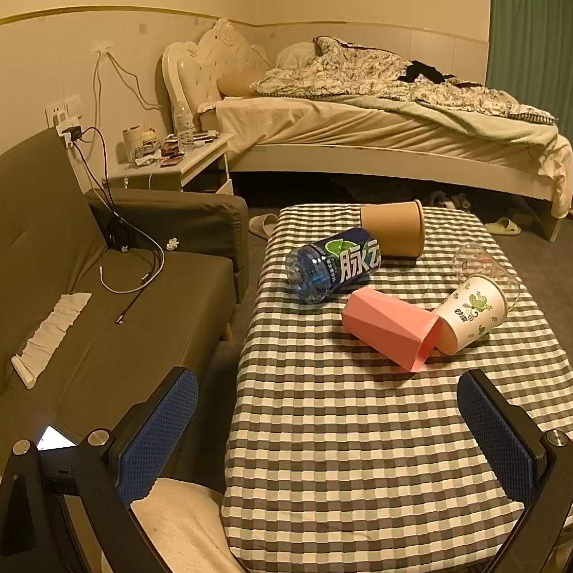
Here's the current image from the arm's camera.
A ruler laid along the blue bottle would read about 0.121 meters.
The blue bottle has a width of 0.059 meters.
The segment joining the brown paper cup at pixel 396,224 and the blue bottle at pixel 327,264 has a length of 0.128 meters.
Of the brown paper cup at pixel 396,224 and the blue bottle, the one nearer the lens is the blue bottle.
